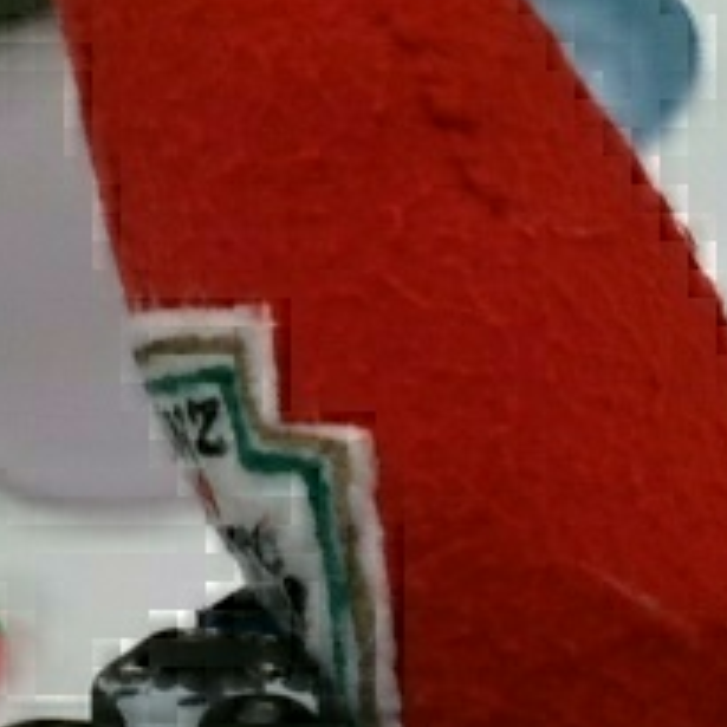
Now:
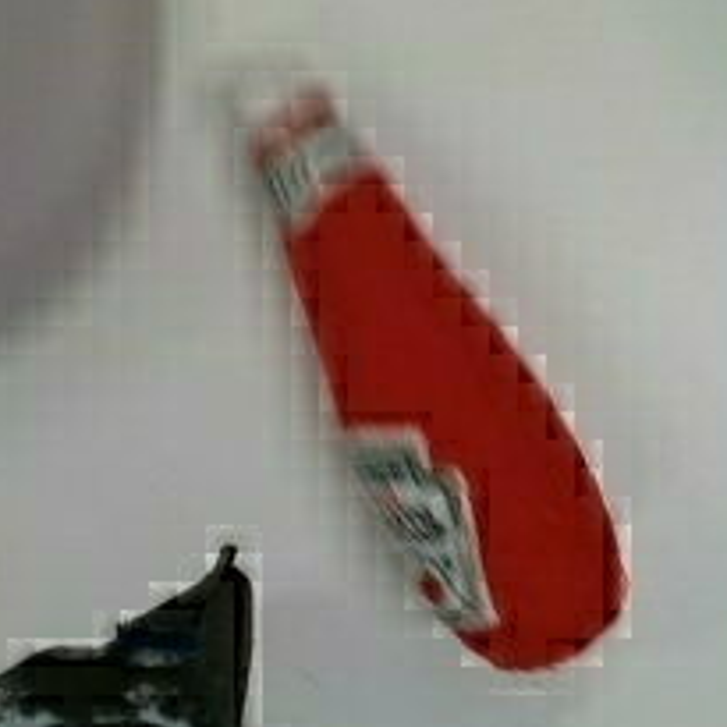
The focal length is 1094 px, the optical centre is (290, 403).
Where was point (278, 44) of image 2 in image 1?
out of view
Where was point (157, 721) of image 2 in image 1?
on the gripper
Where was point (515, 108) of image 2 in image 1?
out of view
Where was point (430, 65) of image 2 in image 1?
out of view
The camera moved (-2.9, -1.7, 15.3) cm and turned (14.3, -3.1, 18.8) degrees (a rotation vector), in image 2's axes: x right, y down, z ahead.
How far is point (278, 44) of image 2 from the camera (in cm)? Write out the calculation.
In image 1: out of view, so can't triangulate
Depth: about 35.4 cm
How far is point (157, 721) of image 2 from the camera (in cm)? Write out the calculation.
In image 1: it moves with the camera, so can't triangulate
Depth: about 10.7 cm
